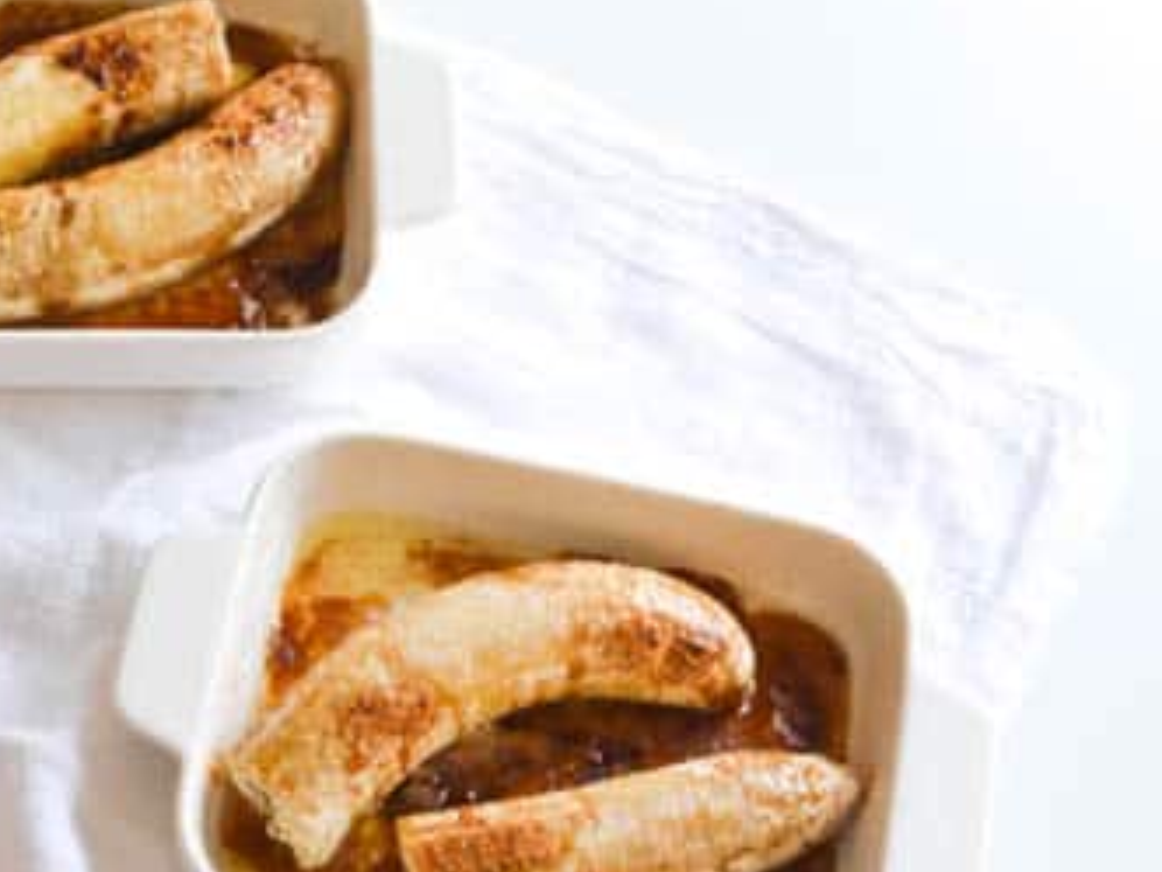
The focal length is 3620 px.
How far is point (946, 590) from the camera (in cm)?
84.8
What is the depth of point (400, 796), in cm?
79.3
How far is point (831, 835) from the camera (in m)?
0.781
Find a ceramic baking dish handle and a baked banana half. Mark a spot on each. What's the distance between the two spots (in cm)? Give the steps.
Ceramic baking dish handle: at (939, 800), depth ≈ 77.2 cm
Baked banana half: at (477, 681), depth ≈ 78.7 cm
Offset across the image ≈ 10.0 cm
Depth offset = 78.7 − 77.2 = 1.5 cm
Total distance = √(offset across the image² + depth offset²) = √(10.0² + 1.5²) = 10.1 cm
